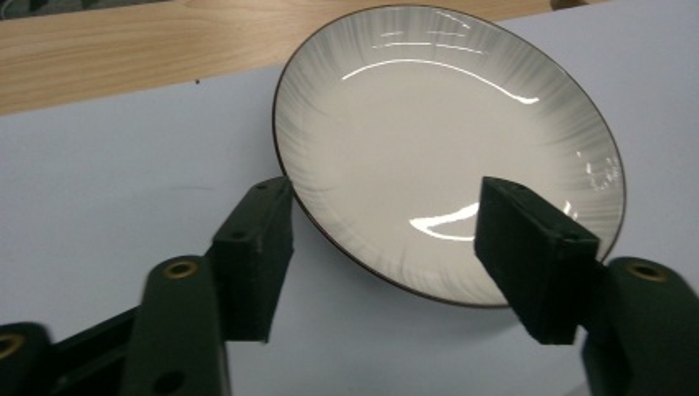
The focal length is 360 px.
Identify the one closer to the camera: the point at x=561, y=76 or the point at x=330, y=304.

the point at x=330, y=304

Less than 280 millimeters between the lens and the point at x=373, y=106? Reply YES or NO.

YES

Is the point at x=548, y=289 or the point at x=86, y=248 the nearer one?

the point at x=548, y=289

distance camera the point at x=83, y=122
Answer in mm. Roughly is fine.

approx. 190 millimeters

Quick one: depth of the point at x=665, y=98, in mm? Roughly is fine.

approx. 269 millimeters

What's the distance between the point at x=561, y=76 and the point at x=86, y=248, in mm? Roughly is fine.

approx. 274 millimeters

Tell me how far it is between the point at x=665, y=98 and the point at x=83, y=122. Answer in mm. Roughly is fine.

approx. 392 millimeters

